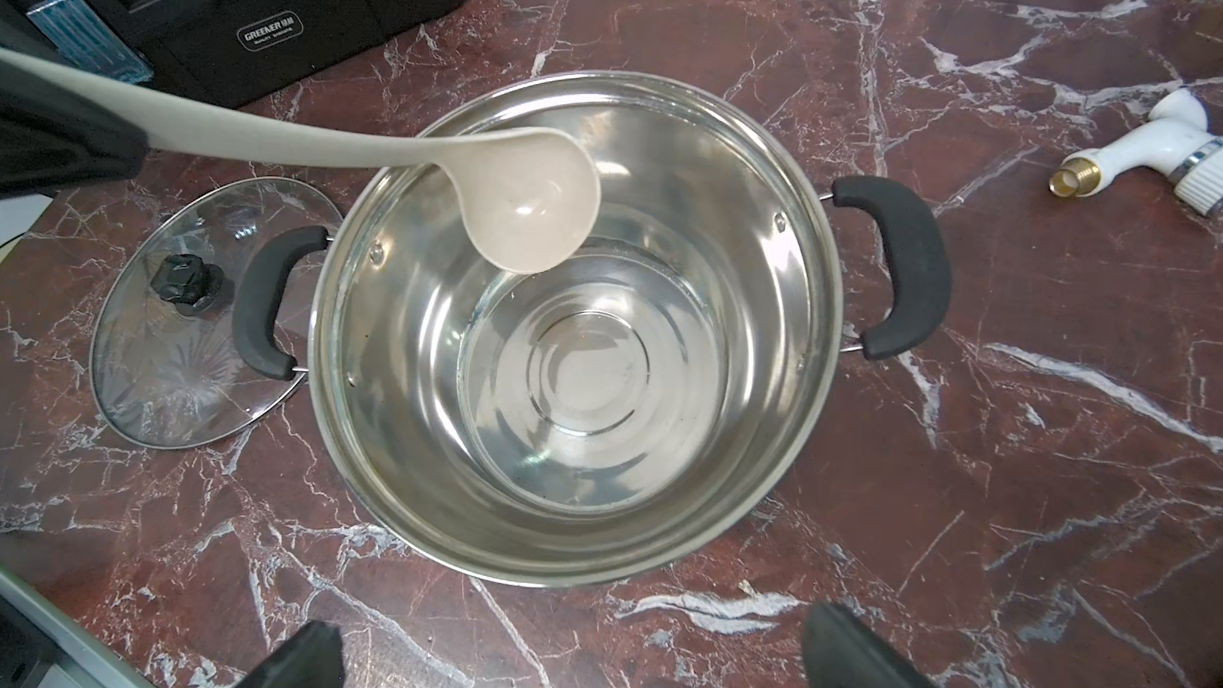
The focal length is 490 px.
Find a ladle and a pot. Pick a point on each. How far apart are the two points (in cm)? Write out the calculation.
Ladle: at (534, 209), depth: about 29.7 cm
Pot: at (383, 390), depth: about 27.9 cm
Offset across the image: about 13.2 cm
Depth offset = 29.7 - 27.9 = 1.8 cm
Distance = sqrt(offset across the image^2 + depth offset^2) = sqrt(13.2^2 + 1.8^2) = 13.3 cm
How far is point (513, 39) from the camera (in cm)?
49.1
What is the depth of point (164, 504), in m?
0.366
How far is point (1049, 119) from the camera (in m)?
0.356
